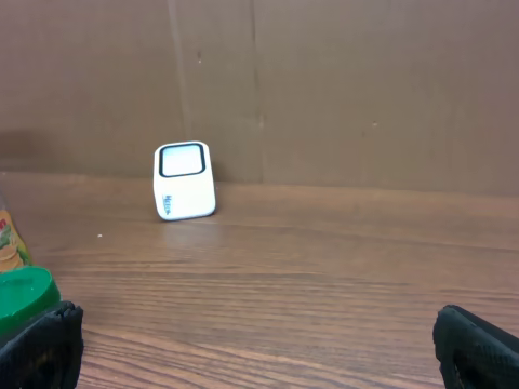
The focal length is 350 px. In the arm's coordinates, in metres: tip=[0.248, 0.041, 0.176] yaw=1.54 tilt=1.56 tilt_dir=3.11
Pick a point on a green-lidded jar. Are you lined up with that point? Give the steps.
Green-lidded jar: pixel (9, 297)
Going straight down, the gripper lands: below the image
Gap right in the image: about -0.206 m
Gap up in the image: about 0.135 m
Image right, in the arm's axes = (cos(yaw), sin(yaw)) = (cos(1.54), sin(1.54)) = (0.031, 1.000)
Image up, in the arm's axes = (-sin(yaw), cos(yaw)) = (-1.000, 0.031)
Move = gap right * image right + gap up * image up = -0.206 * (0.031, 1.000) + 0.135 * (-1.000, 0.031) = (-0.141, -0.202) m
New position = tip + move = (0.248, 0.041) + (-0.141, -0.202) = (0.107, -0.161) m
Distance to move = sqrt((-0.141)^2 + (-0.202)^2) = 0.246 m
Lined up (within 0.02 m)? 0.246 >= 0.02, so no
